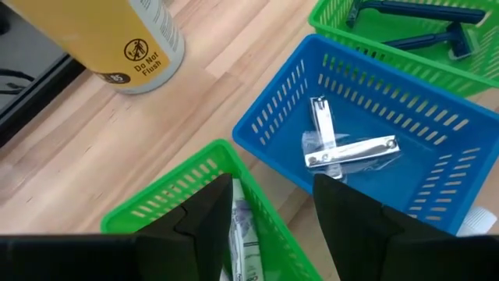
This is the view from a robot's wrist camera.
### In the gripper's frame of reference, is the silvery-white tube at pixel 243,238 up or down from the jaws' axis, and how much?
7.7 cm down

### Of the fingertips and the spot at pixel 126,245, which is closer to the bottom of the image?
the spot at pixel 126,245

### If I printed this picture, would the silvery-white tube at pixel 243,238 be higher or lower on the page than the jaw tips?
lower

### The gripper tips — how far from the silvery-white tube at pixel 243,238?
9.7 cm

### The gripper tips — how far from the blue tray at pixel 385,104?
15.3 cm

